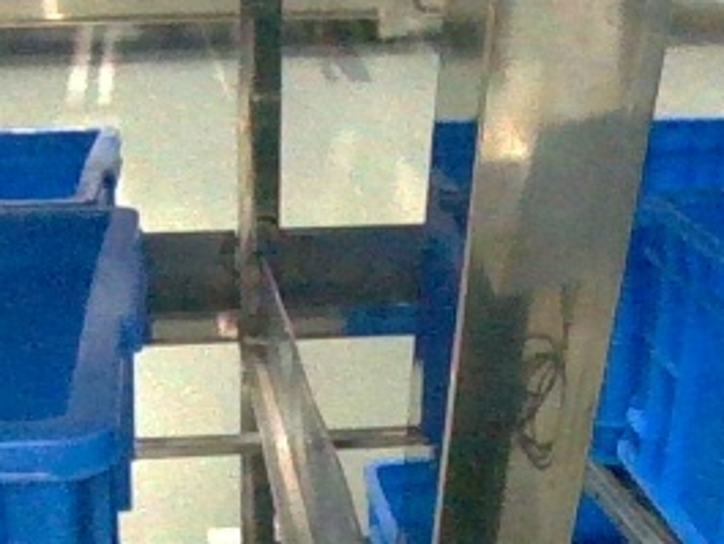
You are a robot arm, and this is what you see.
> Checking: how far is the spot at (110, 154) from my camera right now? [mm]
894 millimetres
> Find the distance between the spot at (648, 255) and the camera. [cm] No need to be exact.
63 centimetres
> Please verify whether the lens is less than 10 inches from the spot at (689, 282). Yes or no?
no
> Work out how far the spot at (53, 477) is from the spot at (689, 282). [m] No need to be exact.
0.36 metres
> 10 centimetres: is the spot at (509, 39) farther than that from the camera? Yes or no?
yes
